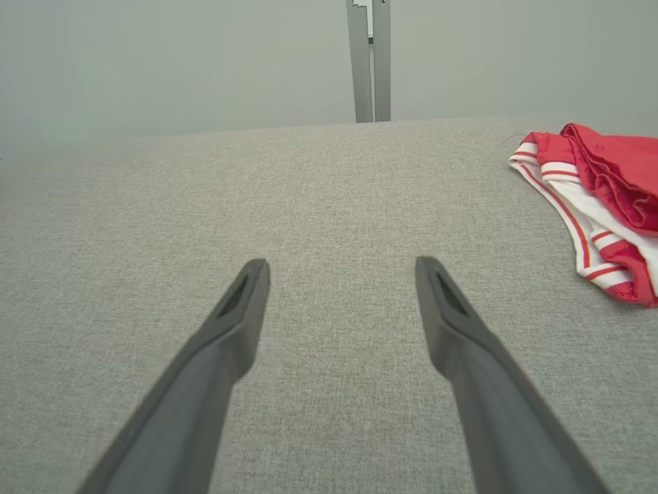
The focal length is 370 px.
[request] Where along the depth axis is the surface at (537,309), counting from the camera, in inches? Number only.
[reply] 8.4
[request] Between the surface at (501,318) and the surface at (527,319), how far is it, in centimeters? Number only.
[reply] 1.4
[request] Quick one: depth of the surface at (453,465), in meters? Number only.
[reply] 0.167
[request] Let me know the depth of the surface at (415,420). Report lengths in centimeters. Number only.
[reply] 18.1
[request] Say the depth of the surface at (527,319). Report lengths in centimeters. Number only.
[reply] 21.0
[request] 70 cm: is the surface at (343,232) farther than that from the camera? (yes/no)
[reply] no
